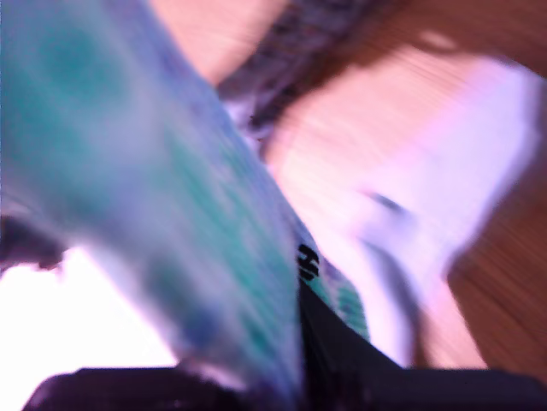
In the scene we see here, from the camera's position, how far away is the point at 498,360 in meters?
0.23

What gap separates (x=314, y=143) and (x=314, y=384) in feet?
0.78

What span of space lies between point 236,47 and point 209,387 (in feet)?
1.16

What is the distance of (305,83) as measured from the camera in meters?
0.32

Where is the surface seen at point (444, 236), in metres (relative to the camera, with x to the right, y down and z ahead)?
(0.104, 0.018, 0.244)

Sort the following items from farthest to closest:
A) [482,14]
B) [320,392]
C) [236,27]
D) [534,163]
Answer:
[236,27] → [482,14] → [534,163] → [320,392]

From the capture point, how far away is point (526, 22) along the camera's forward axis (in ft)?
0.78

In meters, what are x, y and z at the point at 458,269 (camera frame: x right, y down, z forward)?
(0.112, 0.039, 0.243)

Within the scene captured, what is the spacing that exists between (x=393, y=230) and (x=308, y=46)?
0.16m

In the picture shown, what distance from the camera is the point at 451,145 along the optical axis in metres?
0.25

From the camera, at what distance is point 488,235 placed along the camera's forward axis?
236 mm

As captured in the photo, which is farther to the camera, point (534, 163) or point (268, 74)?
point (268, 74)

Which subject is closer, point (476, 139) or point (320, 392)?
point (320, 392)

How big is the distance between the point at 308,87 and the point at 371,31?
0.06 metres

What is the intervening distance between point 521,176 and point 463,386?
0.22 m

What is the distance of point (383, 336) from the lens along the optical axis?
0.26 m

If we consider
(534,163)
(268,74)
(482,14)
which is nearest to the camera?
(534,163)

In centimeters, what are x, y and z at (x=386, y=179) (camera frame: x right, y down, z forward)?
(7.5, -2.0, 26.9)

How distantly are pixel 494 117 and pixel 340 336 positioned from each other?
0.21 m

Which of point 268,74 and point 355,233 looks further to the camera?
point 268,74

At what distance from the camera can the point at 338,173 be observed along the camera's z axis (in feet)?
0.96

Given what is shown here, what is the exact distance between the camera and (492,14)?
0.25 m

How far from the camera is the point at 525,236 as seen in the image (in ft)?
0.74
